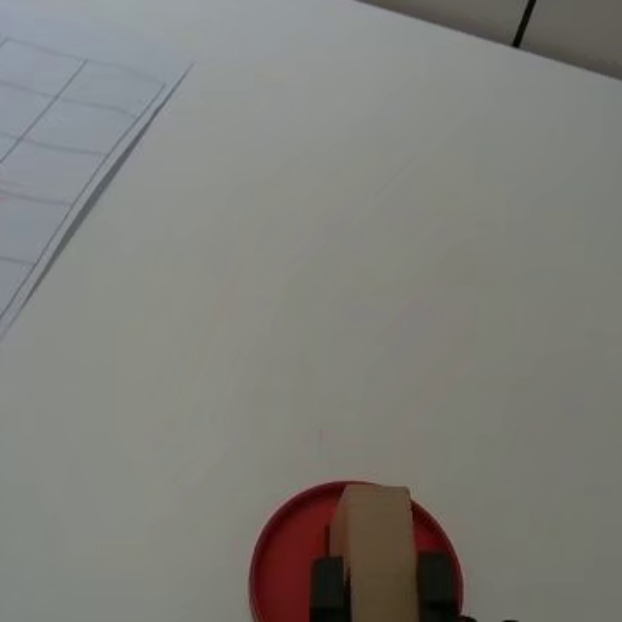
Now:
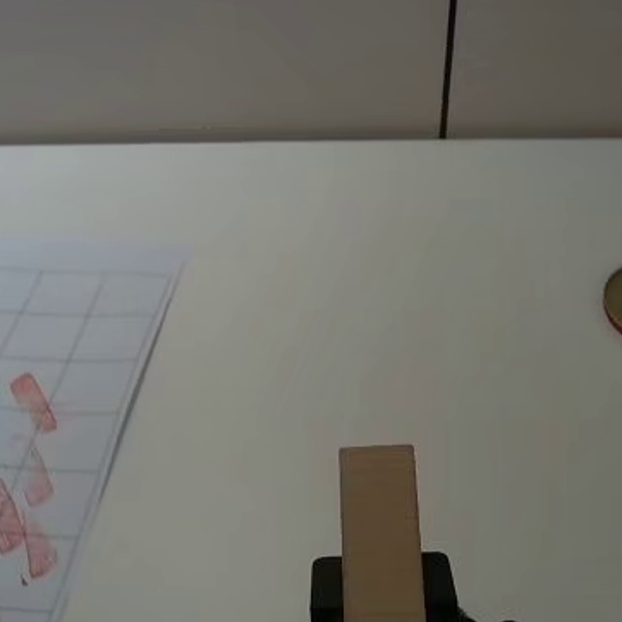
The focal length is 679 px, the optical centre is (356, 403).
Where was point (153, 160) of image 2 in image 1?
out of view
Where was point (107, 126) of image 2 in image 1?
out of view
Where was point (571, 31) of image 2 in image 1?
out of view
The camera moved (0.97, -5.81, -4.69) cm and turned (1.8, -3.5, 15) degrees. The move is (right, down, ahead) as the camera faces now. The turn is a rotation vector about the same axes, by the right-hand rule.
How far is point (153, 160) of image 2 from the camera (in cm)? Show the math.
Same point in image 1: out of view, so can't triangulate
Depth by eye ≈ 41.9 cm
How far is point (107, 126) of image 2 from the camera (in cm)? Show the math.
Same point in image 1: out of view, so can't triangulate
Depth by eye ≈ 42.9 cm
